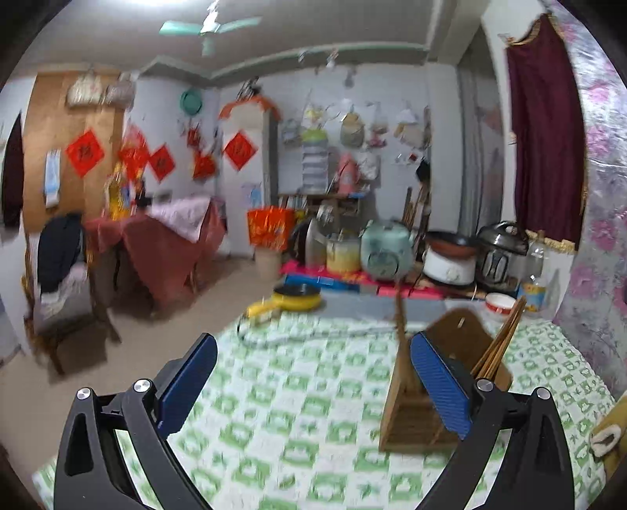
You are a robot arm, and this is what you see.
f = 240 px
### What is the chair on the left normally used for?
Sitting on.

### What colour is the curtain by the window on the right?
The curtain is dark maroon.

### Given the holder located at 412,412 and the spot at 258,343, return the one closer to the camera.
holder located at 412,412

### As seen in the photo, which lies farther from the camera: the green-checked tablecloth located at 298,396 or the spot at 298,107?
spot at 298,107

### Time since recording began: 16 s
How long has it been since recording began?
16 seconds.

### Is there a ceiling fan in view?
Yes, there is a ceiling fan at the top of the photo.

